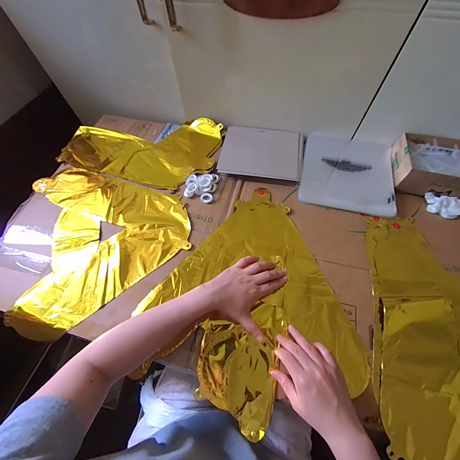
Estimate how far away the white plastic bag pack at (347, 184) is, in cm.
53.5
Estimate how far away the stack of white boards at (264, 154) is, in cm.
56.8
